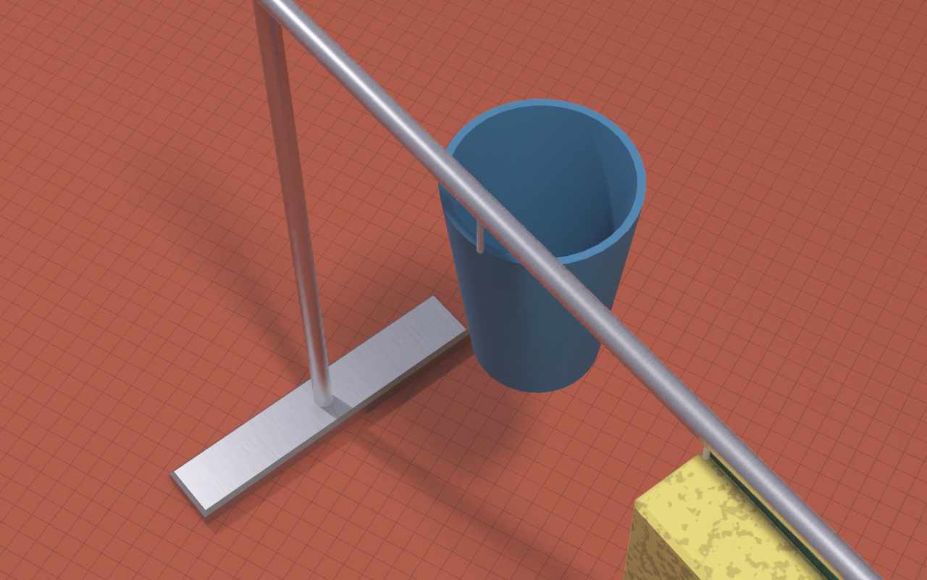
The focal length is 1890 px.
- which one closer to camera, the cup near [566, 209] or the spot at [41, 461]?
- The cup near [566, 209].
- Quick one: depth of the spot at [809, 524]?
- Approximately 54.9cm.
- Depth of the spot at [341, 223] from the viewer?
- Approximately 98.5cm.
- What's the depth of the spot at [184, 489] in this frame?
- Approximately 88.8cm.
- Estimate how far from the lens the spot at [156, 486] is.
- Approximately 90.1cm.
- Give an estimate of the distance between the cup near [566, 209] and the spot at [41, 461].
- Approximately 33.0cm.
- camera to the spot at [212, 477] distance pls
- Approximately 89.0cm.
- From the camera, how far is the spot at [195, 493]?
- Approximately 88.5cm.
